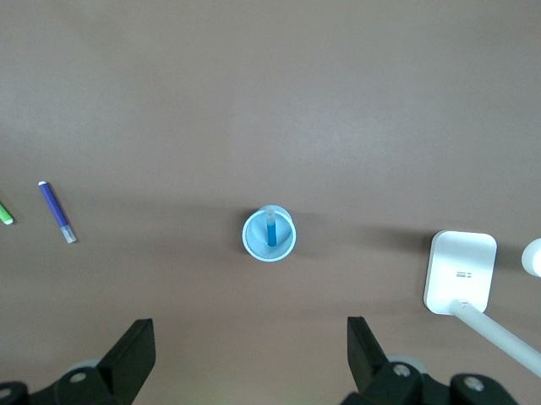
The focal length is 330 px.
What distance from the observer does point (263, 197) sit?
0.636 meters

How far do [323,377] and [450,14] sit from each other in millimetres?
743

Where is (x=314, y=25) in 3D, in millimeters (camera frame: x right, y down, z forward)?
(75, -324, 589)

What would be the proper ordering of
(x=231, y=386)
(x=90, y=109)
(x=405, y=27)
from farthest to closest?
(x=231, y=386)
(x=90, y=109)
(x=405, y=27)

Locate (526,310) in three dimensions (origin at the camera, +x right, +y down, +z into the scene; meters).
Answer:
(0.507, 0.215, 0.648)

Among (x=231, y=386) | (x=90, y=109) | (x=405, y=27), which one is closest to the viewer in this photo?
(x=405, y=27)

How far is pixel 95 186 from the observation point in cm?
64.6

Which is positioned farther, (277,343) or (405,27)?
(277,343)

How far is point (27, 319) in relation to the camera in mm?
690

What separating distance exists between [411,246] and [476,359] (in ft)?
0.913

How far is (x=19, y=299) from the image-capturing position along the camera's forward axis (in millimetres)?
684

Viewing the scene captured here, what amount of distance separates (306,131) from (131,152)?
13.41 inches

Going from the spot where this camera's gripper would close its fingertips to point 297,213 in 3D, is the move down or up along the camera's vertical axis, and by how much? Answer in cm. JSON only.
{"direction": "up", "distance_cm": 4.0}

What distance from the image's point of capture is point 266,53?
23.59 inches

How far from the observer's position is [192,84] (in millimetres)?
612

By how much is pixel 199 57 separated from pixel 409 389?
631mm

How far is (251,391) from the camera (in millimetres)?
694

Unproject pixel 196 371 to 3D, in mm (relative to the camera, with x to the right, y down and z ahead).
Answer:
(-162, 358, 692)

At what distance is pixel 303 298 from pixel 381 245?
0.188 metres

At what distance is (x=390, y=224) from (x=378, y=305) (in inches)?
6.67

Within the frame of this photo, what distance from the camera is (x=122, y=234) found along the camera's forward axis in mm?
657

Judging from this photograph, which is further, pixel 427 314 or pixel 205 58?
pixel 427 314

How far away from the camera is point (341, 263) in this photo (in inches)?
25.53

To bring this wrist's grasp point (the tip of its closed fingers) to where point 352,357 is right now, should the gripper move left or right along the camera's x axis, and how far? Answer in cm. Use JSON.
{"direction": "right", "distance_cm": 4.6}

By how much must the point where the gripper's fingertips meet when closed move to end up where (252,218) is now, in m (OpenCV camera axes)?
(-0.023, -0.036, 0.385)

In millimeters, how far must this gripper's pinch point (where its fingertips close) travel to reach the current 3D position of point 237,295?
521

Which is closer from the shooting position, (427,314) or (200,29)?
(200,29)
